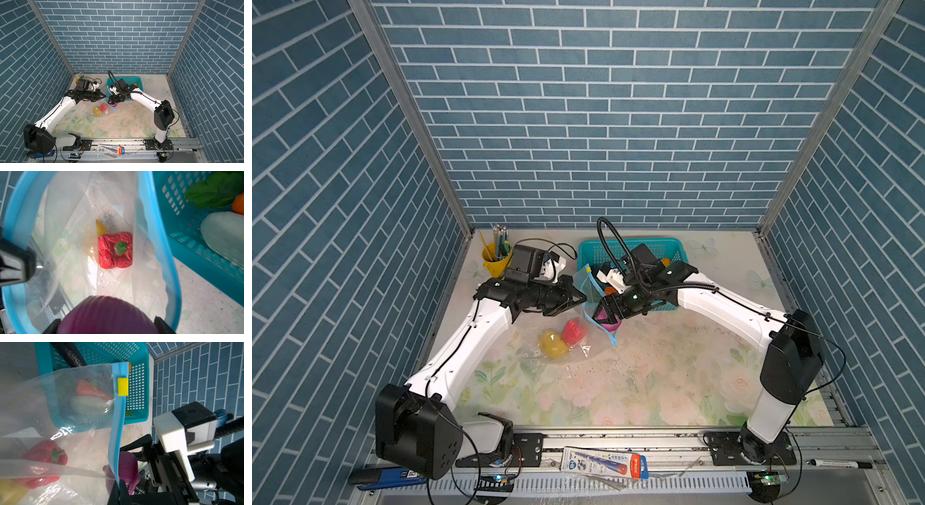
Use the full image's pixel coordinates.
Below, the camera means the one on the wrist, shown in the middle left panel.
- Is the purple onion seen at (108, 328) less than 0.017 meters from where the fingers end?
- no
